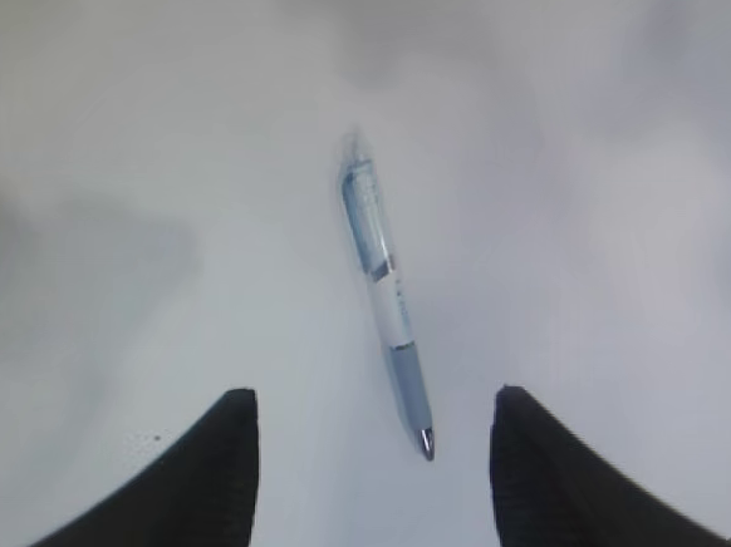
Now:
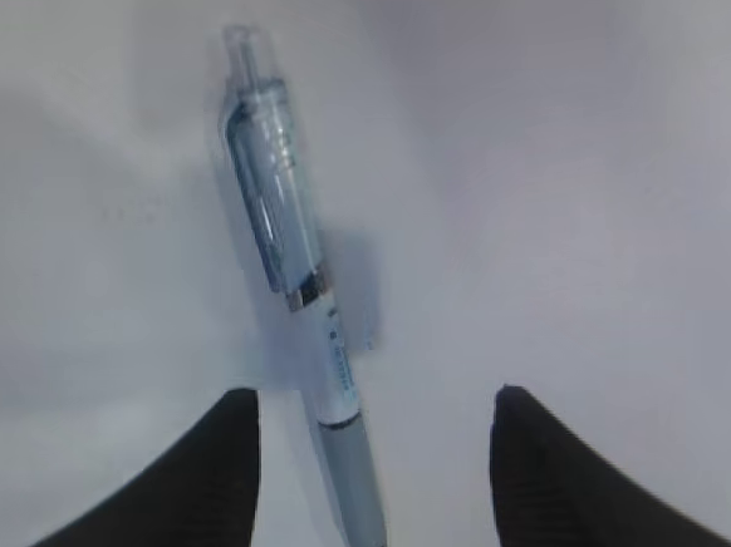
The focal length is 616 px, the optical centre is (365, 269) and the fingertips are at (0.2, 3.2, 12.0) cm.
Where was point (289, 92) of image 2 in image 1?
[372, 167]
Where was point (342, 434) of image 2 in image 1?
[402, 353]
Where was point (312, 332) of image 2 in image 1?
[385, 293]
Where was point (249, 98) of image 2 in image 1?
[354, 170]
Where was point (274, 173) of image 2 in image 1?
[366, 206]
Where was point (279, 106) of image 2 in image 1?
[369, 172]
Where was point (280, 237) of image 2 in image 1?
[369, 242]
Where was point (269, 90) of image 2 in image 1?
[364, 165]
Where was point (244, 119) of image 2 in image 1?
[351, 181]
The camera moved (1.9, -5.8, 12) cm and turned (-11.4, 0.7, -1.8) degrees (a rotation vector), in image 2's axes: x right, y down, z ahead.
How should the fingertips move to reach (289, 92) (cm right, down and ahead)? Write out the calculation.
In image 1: (372, 167)
Lens distortion: small
Corrected for the turn = (372, 167) rotated by (11.4, -0.7, 1.8) degrees = (370, 35)
Shift in x = 370 - 289 = 81 px
Pixels from centre = 370 - 365 = 5 px
Depth = (focal length · move right - pixels from centre · move ahead) / shift = (616 · 1.9 - 5 · 12) / 81 = (1170.4 - 60) / 81 = 1110.4 / 81 = 13.7 cm
Right of the camera = (x - centre x) · depth / focal length = (289 - 365) · 13.7 / 616 = -1.7 cm
Down from the camera = (y - centre y) · depth / focal length = (92 - 269) · 13.7 / 616 = -3.9 cm
From the fingertips = (right, down, depth) - fingertips = (-1.7, -3.9, 13.7) - (0.2, 3.2, 12.0) = (-1.9, -7.1, 1.7) cm
Would the fingertips close on that exact spot? no
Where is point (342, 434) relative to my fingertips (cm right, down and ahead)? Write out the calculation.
In image 1: (402, 353)
Lens distortion: small
Corrected for the turn = (402, 353) rotated by (11.4, -0.7, 1.8) degrees = (393, 231)
Shift in y = 231 - 434 = -203 px
Pixels from centre = 231 - 269 = -38 px
Depth = (focal length · move down - pixels from centre · move ahead) / shift = (616 · (-5.8) - (-38) · 12) / (-203) = (-3572.8 - (-456)) / (-203) = -3116.8 / (-203) = 15.4 cm
Right of the camera = (x - centre x) · depth / focal length = (342 - 365) · 15.4 / 616 = -0.6 cm
Down from the camera = (y - centre y) · depth / focal length = (434 - 269) · 15.4 / 616 = 4.1 cm
From the fingertips = (right, down, depth) - fingertips = (-0.6, 4.1, 15.4) - (0.2, 3.2, 12.0) = (-0.8, 0.9, 3.4) cm
Would the fingertips close on that exact spot? no
